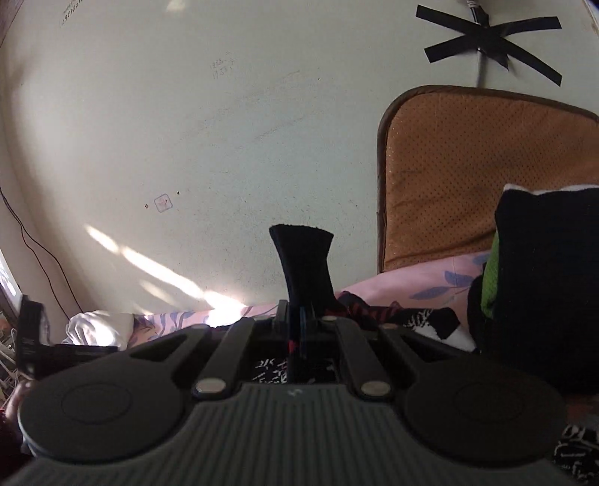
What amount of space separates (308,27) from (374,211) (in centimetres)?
23.4

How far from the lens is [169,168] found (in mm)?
374

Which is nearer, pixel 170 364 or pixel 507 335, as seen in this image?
pixel 170 364

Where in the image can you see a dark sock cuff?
[304, 262]

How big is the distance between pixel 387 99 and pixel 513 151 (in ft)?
0.518

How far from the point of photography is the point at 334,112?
0.946 feet

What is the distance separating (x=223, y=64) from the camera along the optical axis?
0.953 feet

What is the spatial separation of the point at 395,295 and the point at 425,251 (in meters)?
0.069

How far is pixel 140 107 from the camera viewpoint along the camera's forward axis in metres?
0.341

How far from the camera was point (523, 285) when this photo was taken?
14.6cm

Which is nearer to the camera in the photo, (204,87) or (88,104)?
(204,87)

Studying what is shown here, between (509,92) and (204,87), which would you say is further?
(204,87)

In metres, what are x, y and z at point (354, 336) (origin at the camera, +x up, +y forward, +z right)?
(-0.030, 0.084, 0.019)

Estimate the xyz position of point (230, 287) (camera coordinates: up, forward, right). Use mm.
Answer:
(-76, 444, -103)

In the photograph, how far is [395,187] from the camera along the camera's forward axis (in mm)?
298

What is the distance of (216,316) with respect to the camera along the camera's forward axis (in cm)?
45.0

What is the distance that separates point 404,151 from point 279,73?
0.551 feet

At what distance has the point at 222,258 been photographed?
421 mm
